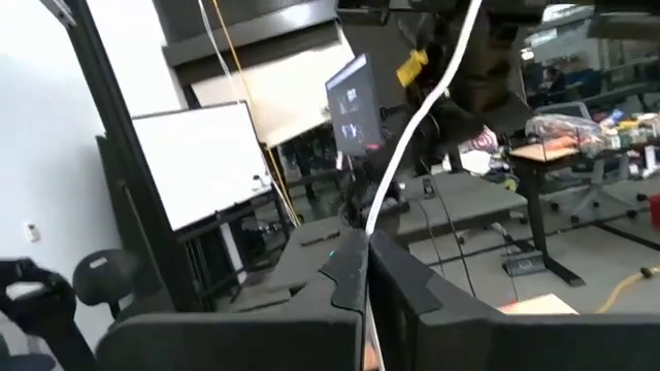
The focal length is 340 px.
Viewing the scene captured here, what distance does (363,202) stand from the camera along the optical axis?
20.62 inches

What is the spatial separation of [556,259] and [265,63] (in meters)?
3.053

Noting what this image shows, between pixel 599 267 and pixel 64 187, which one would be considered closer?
pixel 599 267

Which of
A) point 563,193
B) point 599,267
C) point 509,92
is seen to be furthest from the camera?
point 563,193

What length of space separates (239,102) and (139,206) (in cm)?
276.3

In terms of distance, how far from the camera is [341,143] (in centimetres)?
140.0

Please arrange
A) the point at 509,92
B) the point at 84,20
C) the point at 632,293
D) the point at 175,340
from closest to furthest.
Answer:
the point at 175,340, the point at 509,92, the point at 84,20, the point at 632,293

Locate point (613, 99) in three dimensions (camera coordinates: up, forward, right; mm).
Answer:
(899, 3392, 2847)

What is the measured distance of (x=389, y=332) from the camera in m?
0.076

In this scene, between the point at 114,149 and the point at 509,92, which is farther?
the point at 114,149

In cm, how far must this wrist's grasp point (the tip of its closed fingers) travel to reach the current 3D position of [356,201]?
41.3

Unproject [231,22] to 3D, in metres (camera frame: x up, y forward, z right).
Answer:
(1.600, 3.214, -1.017)

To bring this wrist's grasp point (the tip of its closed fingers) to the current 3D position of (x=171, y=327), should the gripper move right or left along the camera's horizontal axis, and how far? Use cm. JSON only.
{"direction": "left", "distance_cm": 2.8}

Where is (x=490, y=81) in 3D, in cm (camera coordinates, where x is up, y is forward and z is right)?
(7.8, 24.5, 11.4)

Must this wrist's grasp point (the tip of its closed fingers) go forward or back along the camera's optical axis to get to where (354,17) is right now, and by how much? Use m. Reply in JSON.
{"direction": "forward", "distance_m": 0.113}

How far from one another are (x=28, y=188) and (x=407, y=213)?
267.6cm

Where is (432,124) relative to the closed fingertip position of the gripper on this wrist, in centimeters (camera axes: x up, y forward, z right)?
(7.7, 20.4, 8.0)

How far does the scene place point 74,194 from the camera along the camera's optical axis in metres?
2.566

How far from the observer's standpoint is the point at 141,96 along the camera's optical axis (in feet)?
9.669

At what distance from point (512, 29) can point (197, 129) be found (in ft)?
9.594

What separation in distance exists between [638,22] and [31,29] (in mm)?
3596

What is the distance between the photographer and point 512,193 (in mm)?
1004

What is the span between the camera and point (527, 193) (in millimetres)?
2465

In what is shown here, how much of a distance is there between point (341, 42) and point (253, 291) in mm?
2611

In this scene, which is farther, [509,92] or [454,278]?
[454,278]

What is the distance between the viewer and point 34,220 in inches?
89.86

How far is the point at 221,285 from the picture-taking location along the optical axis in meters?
2.957
